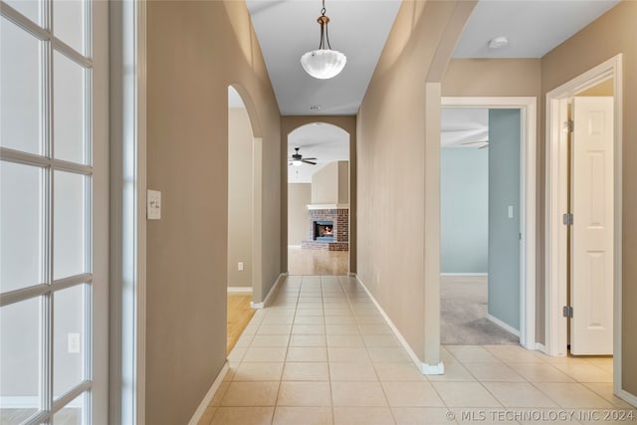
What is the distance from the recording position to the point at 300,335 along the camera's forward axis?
3.05 m

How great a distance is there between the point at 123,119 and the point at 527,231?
3127 mm

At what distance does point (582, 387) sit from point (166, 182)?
2.89 meters

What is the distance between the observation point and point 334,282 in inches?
218

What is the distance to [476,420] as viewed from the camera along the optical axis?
1.83 metres

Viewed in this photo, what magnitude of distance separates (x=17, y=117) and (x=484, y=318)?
4145 mm

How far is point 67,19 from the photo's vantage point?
96cm

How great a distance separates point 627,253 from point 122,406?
9.24ft

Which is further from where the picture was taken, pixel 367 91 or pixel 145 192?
pixel 367 91

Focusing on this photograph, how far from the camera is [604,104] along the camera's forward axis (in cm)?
269

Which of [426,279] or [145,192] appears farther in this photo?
[426,279]

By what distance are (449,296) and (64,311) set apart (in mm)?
4649

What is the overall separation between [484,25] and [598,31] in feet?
2.53

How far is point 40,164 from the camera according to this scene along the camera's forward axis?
0.87 meters

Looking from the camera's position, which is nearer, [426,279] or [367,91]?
[426,279]

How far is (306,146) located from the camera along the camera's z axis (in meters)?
8.37

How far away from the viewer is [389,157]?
3373mm

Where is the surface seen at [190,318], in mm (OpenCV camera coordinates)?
(-665, 549, 1681)

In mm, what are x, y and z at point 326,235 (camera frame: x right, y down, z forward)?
(321, 867, 12250)

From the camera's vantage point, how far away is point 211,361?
2.03m

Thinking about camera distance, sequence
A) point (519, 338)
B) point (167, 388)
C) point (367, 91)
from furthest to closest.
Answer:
1. point (367, 91)
2. point (519, 338)
3. point (167, 388)

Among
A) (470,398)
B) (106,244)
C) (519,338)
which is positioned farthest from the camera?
(519,338)

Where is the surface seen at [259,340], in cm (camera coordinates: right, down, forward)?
(-54, 117, 293)
